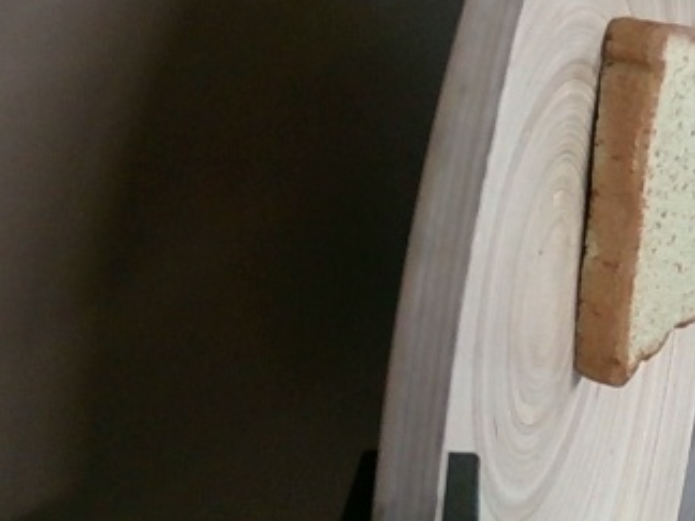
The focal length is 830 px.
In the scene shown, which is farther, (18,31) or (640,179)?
(640,179)

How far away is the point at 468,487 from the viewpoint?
14.8cm

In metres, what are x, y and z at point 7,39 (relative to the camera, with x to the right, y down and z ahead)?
(-0.049, -0.032, 0.126)

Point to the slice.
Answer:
[689, 189]

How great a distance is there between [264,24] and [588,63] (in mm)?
86

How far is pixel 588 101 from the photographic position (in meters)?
0.21

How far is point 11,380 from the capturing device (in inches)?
5.41

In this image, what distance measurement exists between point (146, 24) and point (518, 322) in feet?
0.34

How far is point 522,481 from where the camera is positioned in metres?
0.21

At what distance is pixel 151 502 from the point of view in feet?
0.55

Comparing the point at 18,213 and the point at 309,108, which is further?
the point at 309,108

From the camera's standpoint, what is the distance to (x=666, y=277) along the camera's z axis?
24.3 cm

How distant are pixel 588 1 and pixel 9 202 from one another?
13.8cm

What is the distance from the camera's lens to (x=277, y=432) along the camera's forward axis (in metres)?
0.20

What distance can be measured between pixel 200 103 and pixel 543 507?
14.1 centimetres

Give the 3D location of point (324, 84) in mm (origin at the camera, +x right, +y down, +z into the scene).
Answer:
(-5, -41, 193)

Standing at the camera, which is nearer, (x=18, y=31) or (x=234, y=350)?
(x=18, y=31)

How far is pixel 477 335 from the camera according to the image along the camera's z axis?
170mm
